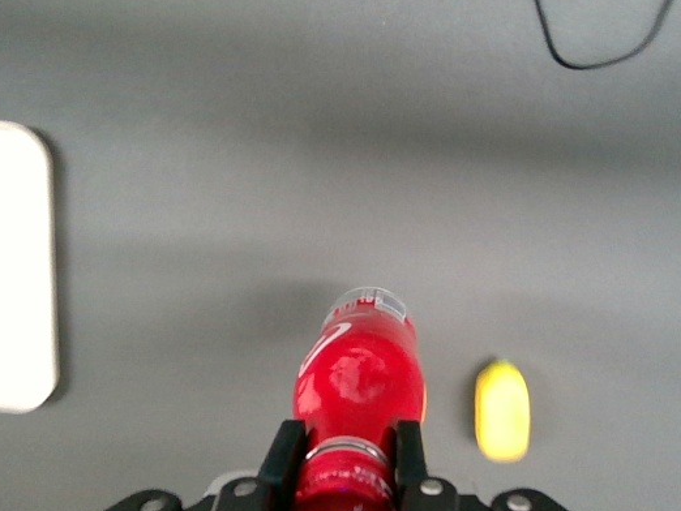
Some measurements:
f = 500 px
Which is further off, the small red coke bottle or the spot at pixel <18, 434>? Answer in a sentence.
The spot at pixel <18, 434> is the farther one.

